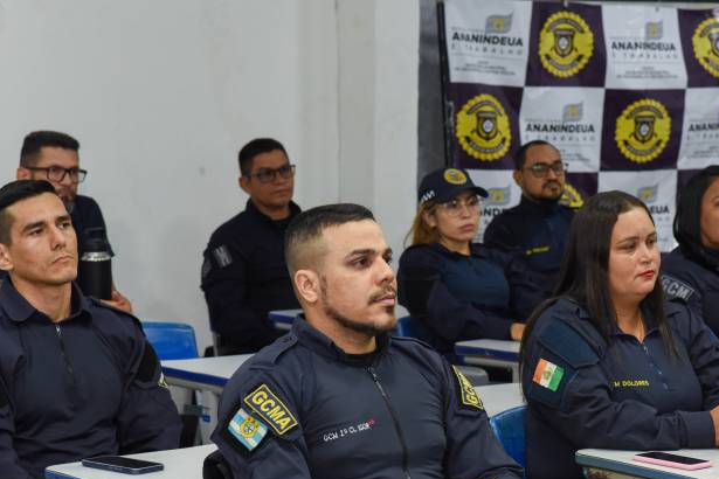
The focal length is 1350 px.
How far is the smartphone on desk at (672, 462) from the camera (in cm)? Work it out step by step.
Endpoints: (635, 454), (710, 466)
Real span ≈ 17.1 cm
Span in pixels = √((710 - 635)² + (466 - 454)²) = 76 px
Depth = focal length × real span / span in pixels = 1350 × 17.1 / 76 = 303.8 cm
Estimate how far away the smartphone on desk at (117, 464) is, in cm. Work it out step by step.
Endpoints: (83, 459), (162, 470)
Real span ≈ 17.3 cm
Span in pixels = √((162 - 83)² + (470 - 459)²) = 80 px
Depth = focal length × real span / span in pixels = 1350 × 17.3 / 80 = 291.9 cm
